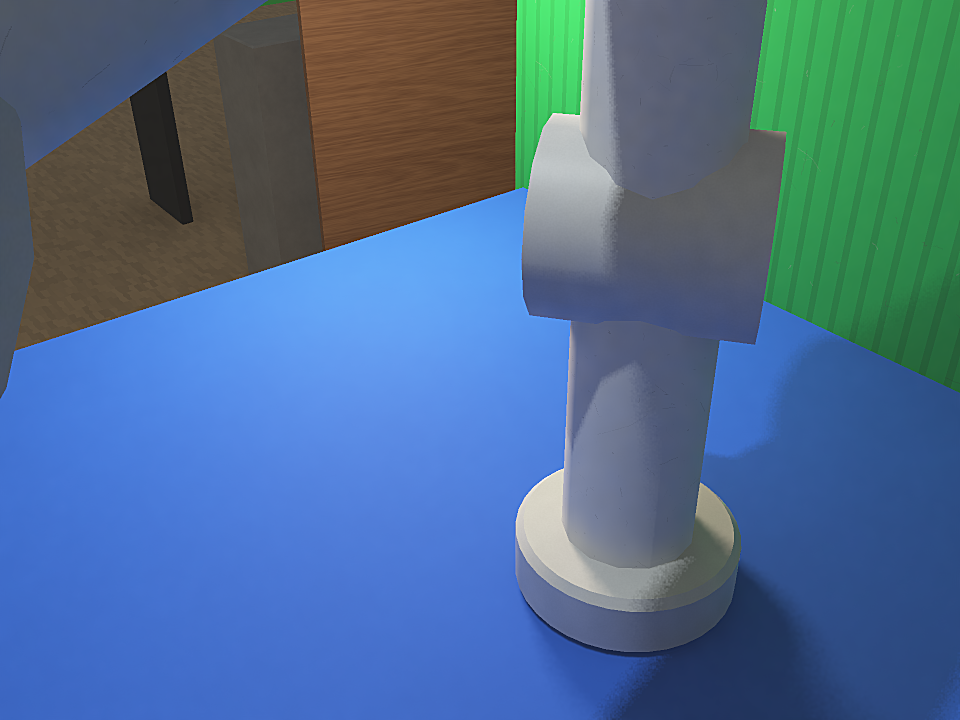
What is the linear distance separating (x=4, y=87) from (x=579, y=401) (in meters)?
0.333

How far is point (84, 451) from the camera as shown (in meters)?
0.614

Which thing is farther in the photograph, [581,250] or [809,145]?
[809,145]

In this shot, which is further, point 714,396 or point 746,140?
point 714,396

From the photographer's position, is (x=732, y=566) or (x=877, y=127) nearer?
(x=732, y=566)

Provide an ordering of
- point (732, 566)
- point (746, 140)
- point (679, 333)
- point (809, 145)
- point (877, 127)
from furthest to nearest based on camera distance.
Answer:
point (809, 145), point (877, 127), point (732, 566), point (679, 333), point (746, 140)

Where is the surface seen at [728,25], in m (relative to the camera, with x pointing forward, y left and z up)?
(0.343, -0.086, 0.116)

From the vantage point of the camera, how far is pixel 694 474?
1.505 feet

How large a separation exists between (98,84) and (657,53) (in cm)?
23.9

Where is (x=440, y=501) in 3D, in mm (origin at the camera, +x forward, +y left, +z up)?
(570, 23, -81)

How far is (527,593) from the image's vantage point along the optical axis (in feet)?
1.625

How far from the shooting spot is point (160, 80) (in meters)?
2.701

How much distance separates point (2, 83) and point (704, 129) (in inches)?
10.78

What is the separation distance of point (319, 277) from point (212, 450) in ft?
0.757

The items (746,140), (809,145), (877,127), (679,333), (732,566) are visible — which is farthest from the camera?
(809,145)

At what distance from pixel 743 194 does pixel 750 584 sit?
234mm

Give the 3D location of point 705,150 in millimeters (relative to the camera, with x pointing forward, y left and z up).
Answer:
(365, -83, 77)

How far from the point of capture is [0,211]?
13.6 centimetres

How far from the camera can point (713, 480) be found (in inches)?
22.98

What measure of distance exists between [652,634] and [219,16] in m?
0.372

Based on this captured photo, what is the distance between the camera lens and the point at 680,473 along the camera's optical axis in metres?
0.449

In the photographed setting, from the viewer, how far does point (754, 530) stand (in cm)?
54.7

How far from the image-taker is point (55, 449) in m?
0.616
